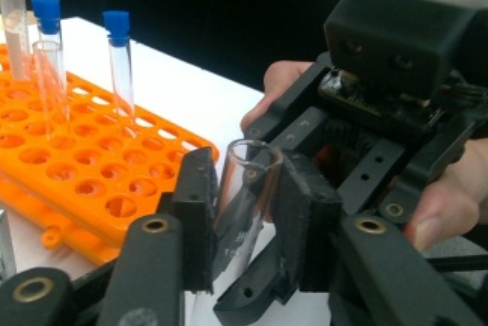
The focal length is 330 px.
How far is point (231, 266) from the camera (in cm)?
10.1
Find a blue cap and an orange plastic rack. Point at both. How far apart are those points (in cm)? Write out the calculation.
Blue cap: at (45, 5), depth: about 20.3 cm
Orange plastic rack: at (82, 187), depth: about 19.8 cm
Offset in the image plane: about 11.6 cm
Depth offset = 20.3 - 19.8 = 0.5 cm
Distance = sqrt(offset in the image plane^2 + depth offset^2) = sqrt(11.6^2 + 0.5^2) = 11.6 cm
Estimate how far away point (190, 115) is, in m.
0.392
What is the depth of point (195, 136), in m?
0.269
